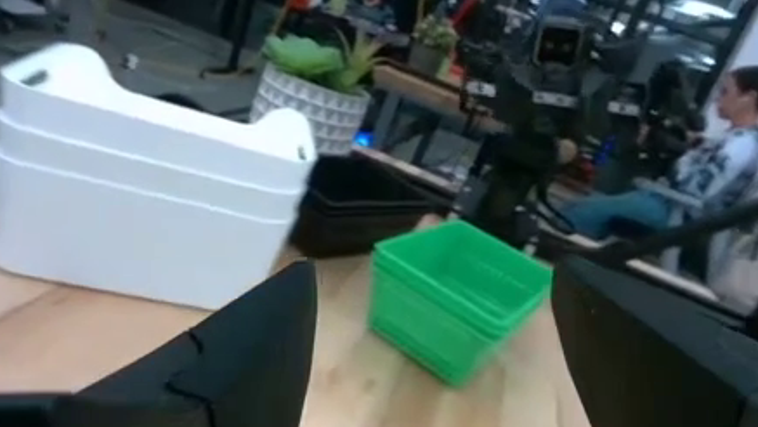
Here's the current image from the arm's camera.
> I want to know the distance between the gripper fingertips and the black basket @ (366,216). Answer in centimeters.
42.7
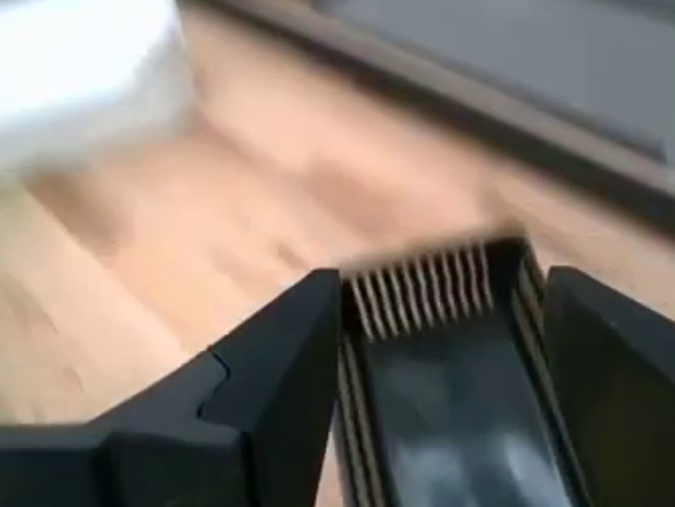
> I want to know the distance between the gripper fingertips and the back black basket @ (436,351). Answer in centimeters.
25.2
